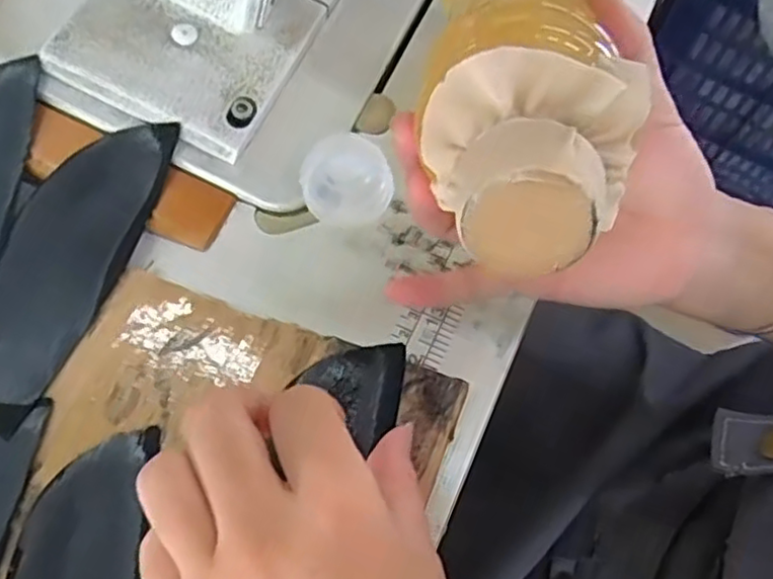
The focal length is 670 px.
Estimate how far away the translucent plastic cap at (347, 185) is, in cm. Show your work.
Edges: (298, 180), (394, 180)
Real size ≈ 4.4 cm
Size in the image = 394 - 298 = 96 px
Depth = focal length × real size / size in the image = 670 × 4.4 / 96 = 30.7 cm
